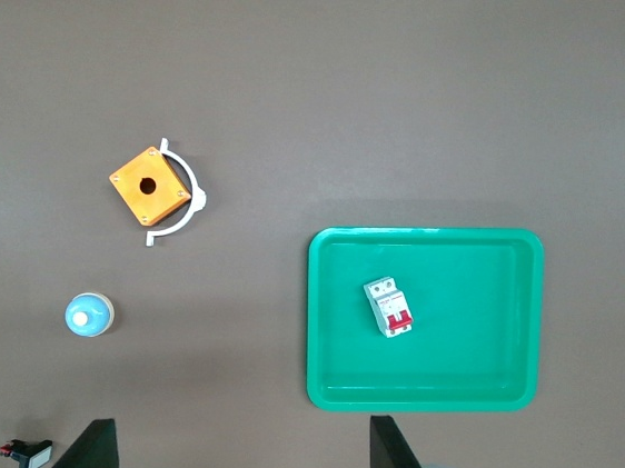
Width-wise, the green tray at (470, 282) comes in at 33 cm.
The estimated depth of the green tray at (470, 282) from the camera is 63 cm.
